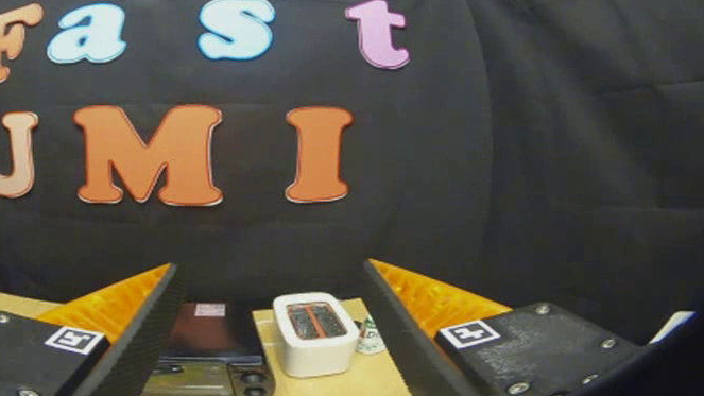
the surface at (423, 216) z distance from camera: 92 cm.
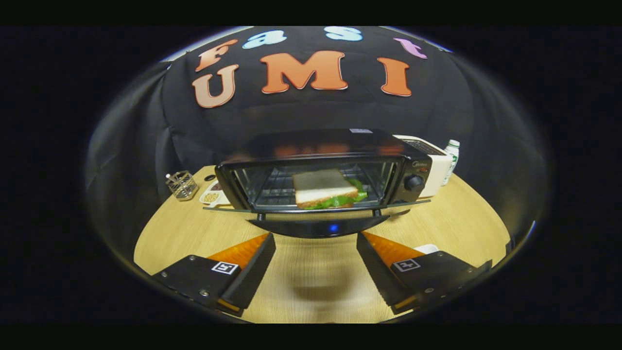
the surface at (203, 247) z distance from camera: 22 cm.
